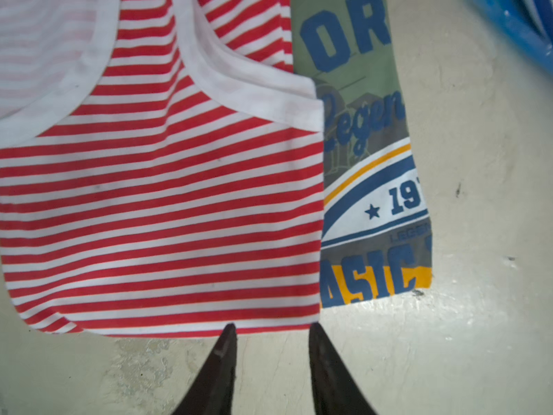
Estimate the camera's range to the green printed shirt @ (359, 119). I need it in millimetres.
122 mm.
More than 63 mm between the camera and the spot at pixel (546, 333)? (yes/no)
yes
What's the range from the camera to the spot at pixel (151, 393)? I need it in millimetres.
Maybe 215 mm.
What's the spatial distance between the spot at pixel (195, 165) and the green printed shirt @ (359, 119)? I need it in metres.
Looks like 0.097 m.
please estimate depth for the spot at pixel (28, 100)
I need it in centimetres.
It's about 14.6 cm away.
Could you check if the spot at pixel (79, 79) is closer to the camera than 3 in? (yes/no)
no
